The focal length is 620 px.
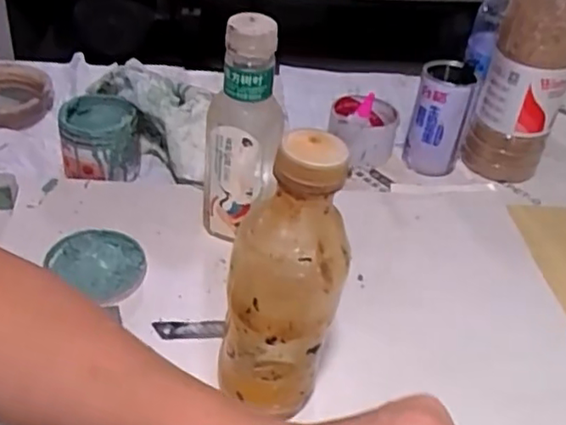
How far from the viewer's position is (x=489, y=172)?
750 millimetres

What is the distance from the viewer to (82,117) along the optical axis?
68.5 centimetres

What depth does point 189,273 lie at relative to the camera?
546 mm

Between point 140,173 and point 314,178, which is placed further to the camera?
point 140,173

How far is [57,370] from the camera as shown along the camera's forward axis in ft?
0.96

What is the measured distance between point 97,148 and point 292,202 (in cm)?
35.3

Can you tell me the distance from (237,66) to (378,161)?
0.997 ft

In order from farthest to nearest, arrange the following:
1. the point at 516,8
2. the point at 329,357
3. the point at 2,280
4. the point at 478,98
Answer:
1. the point at 478,98
2. the point at 516,8
3. the point at 329,357
4. the point at 2,280

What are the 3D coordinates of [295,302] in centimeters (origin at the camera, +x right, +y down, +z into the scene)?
(0.7, 5.2, 35.9)

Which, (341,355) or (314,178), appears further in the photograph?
(341,355)

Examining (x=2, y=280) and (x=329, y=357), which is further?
(x=329, y=357)

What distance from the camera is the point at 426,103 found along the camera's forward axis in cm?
70.6

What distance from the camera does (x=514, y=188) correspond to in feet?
2.44

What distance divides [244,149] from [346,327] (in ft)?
0.56

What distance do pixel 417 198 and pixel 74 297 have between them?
1.419 feet

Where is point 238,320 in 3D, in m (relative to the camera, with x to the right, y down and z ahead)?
(-0.028, 0.067, 0.380)

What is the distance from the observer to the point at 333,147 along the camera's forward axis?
0.33 metres

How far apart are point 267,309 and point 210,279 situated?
18.4cm

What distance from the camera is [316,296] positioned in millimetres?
359

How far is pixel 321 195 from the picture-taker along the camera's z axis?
1.103ft

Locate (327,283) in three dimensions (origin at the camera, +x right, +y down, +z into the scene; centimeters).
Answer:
(2.6, 4.1, 35.8)

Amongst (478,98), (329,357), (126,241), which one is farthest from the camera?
(478,98)

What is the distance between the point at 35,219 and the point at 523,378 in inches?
17.76
